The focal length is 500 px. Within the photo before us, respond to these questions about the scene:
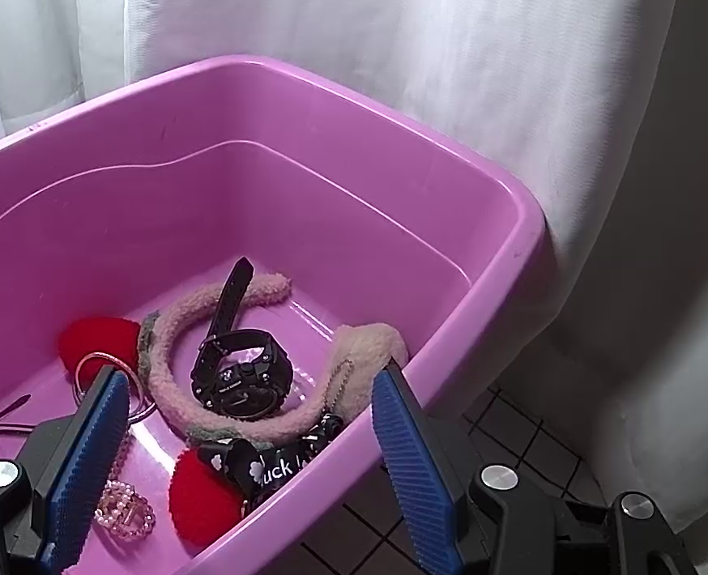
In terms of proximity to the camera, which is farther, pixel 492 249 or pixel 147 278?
pixel 147 278

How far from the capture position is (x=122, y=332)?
0.33m

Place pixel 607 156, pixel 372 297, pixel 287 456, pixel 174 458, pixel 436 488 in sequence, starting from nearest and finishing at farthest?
pixel 436 488 → pixel 607 156 → pixel 287 456 → pixel 174 458 → pixel 372 297

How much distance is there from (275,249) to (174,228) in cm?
8.4

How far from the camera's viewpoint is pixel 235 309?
382mm

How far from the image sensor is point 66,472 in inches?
2.89

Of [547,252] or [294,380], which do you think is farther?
[294,380]

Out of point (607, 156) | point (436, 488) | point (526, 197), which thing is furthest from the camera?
point (526, 197)

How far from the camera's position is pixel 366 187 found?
12.68 inches

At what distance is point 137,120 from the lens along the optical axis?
285 millimetres

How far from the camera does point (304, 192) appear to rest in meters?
0.36

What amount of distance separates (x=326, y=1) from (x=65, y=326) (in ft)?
0.98

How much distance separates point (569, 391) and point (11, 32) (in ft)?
2.01

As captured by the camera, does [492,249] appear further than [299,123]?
No

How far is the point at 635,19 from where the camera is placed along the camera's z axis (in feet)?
0.52

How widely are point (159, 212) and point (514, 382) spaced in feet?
1.01

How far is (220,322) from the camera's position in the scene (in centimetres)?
37.0

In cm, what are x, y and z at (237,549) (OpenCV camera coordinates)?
(-2.8, 7.1, 11.9)

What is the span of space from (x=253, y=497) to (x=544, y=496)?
0.23 m

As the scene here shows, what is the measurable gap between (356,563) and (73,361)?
24.0cm

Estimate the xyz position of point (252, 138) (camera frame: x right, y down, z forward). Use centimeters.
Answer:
(-7.3, -11.1, 35.4)

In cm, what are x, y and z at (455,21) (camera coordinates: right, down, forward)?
(6.4, -14.7, 25.1)

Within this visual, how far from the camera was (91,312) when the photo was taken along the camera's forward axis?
1.099ft
